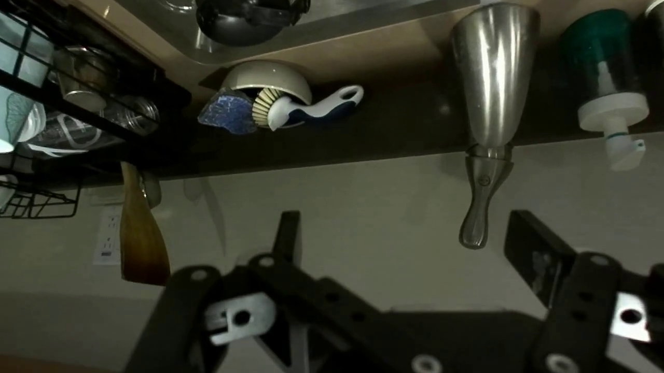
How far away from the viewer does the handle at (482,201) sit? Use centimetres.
~38.6 cm

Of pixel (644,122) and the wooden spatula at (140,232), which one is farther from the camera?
the wooden spatula at (140,232)

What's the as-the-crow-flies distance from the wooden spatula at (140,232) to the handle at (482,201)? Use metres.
~0.425 m

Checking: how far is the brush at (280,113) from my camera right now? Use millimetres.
~524 mm

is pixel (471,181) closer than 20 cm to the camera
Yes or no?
no

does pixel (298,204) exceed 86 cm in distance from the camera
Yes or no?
no

